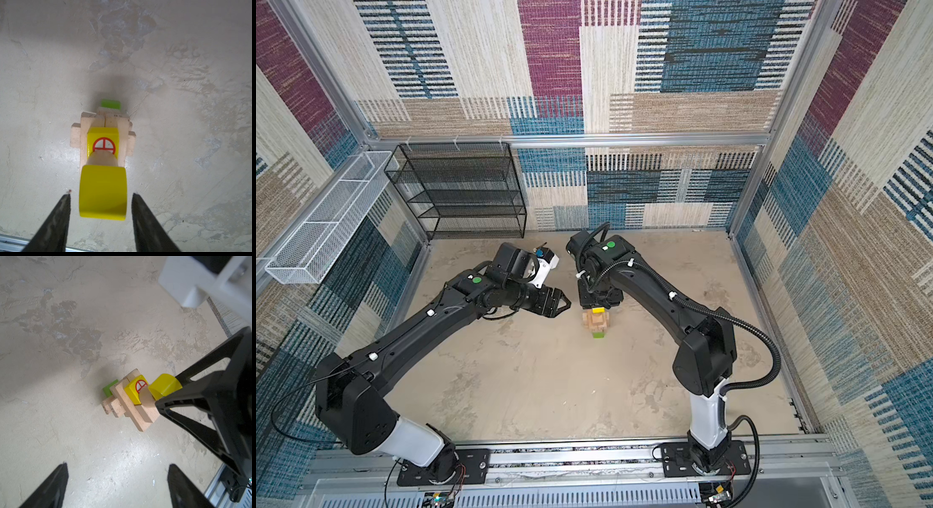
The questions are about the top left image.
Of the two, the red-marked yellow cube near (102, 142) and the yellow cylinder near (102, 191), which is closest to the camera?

the yellow cylinder

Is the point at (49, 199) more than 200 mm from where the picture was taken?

yes

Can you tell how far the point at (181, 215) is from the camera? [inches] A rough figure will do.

12 in

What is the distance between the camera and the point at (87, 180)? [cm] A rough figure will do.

9 cm

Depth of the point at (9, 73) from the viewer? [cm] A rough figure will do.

21 cm

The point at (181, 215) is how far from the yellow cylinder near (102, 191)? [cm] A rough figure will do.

29 cm

